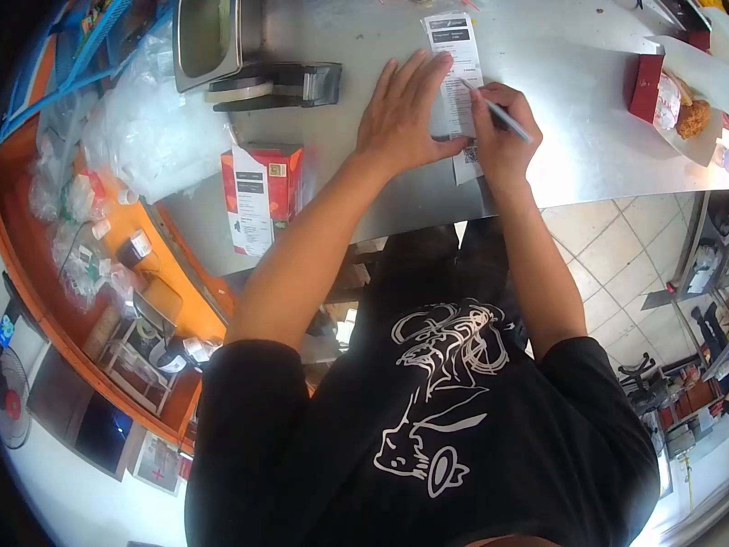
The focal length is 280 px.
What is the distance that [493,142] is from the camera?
260 millimetres

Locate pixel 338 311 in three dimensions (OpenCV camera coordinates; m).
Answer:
(-0.114, 0.164, 1.207)

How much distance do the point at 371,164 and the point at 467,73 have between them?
172 millimetres

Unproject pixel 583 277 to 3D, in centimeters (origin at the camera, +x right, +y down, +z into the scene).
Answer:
(127.8, 2.4, 128.6)

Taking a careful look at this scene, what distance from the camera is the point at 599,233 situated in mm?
1104

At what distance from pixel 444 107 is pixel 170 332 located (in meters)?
0.92

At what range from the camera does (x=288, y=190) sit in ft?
1.17

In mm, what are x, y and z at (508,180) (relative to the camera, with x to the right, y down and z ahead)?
(163, -110, 281)

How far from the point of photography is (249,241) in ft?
1.34

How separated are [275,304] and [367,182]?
0.558 feet

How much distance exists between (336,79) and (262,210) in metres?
0.20

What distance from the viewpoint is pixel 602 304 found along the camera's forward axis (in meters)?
1.35

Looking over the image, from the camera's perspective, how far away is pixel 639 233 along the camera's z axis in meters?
0.99

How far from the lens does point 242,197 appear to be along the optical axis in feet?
1.21

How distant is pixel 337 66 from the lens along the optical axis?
279 millimetres

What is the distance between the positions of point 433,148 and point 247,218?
27.7 cm

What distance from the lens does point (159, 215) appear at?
20.29 inches
